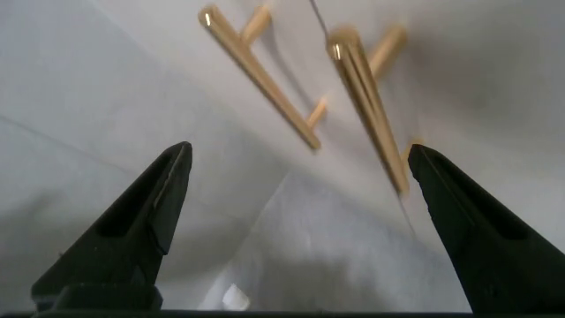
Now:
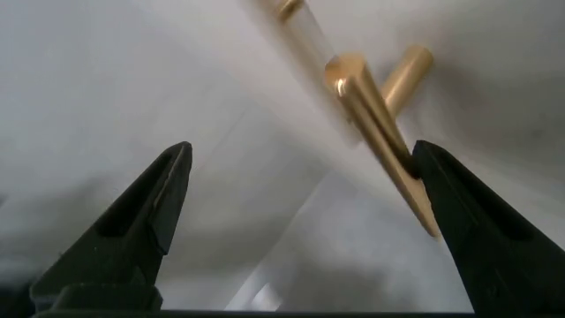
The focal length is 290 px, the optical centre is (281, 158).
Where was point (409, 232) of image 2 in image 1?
[366, 223]
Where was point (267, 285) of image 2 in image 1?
[233, 285]
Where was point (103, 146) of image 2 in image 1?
[56, 156]
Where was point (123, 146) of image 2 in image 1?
[78, 155]
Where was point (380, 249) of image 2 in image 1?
[341, 240]
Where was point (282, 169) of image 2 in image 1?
[246, 169]
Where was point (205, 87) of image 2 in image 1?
[163, 92]
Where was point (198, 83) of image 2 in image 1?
[155, 89]
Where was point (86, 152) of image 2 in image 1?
[36, 164]
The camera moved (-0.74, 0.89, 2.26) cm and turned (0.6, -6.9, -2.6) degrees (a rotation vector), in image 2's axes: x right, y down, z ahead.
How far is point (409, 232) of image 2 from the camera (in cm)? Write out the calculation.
In image 1: (366, 223)
Lens distortion: small
With the camera's turn undone = (366, 223) rotated by (-0.6, 6.9, 2.6) degrees = (402, 234)
Disparity in x = 402 - 409 = -7 px, too small to triangulate
Estimated depth: about 74.0 cm
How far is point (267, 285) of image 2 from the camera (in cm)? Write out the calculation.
In image 1: (233, 285)
Lens distortion: small
With the camera's turn undone = (233, 285) rotated by (-0.6, 6.9, 2.6) degrees = (262, 285)
Disparity in x = 262 - 267 = -5 px, too small to triangulate
Estimated depth: about 97.5 cm
